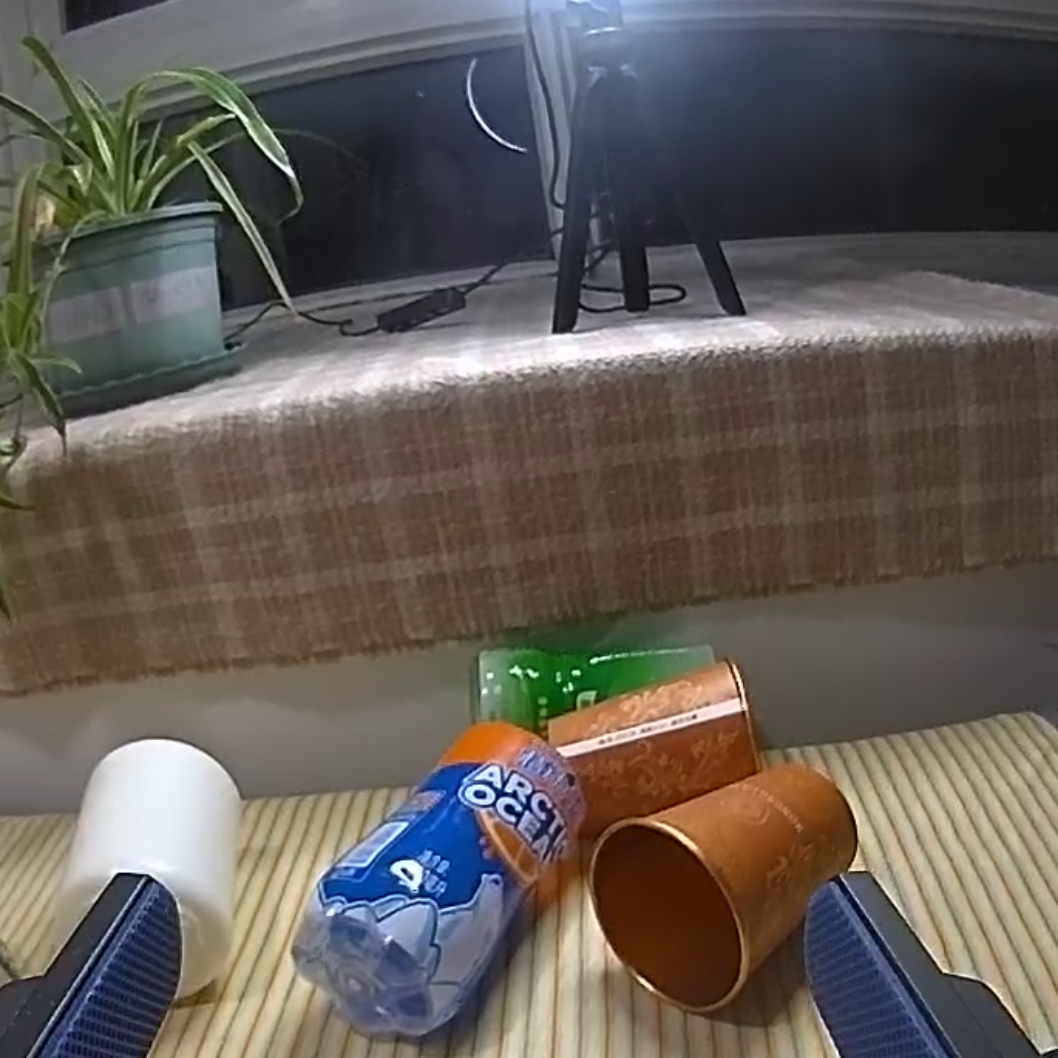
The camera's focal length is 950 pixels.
If a depth cutoff kept only the closer of the green bottle at 559,680 and the blue-orange bottle at 451,901, would the green bottle at 559,680 be kept?
[A] no
[B] yes

[A] no

Of the green bottle at 559,680 and the blue-orange bottle at 451,901, is the blue-orange bottle at 451,901 the one that isn't nearer the camera?
[A] yes
[B] no

[B] no

